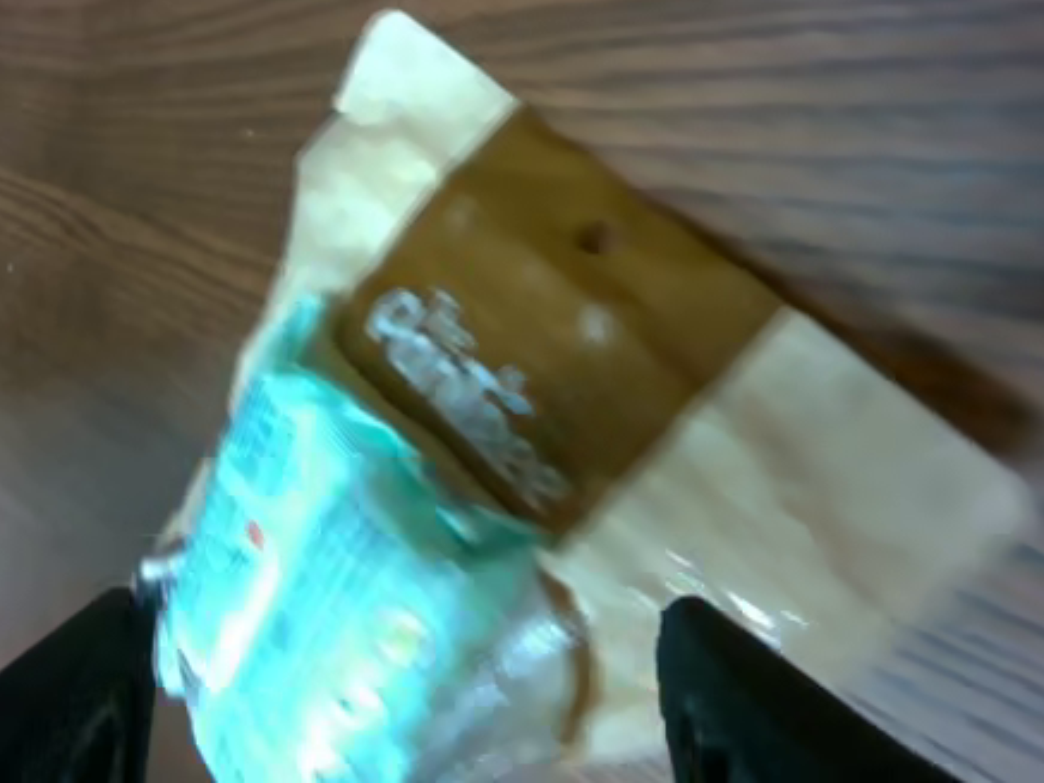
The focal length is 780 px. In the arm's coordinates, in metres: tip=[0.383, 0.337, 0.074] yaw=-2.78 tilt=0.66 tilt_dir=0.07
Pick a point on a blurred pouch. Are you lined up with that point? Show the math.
Blurred pouch: at (508, 448)
Where the gripper would land if it went straight down: (611, 488)
Gap right in the image ≈ -0.020 m
Gap up in the image ≈ 0.003 m
Image right, in the arm's axes = (cos(yaw), sin(yaw)) = (cos(-2.78), sin(-2.78)) = (-0.935, -0.354)
Image up, in the arm's axes = (-sin(yaw), cos(yaw)) = (0.354, -0.935)
Move = gap right · image right + gap up · image up = -0.020 · (-0.935, -0.354) + 0.003 · (0.354, -0.935) = (0.020, 0.004) m
Target = tip + move = (0.383, 0.337) + (0.020, 0.004) = (0.403, 0.341) m
Distance to move = √(0.020² + 0.004²) = 0.02040 m
Lined up (within 0.02 m)? 0.02040 ≥ 0.02, so no
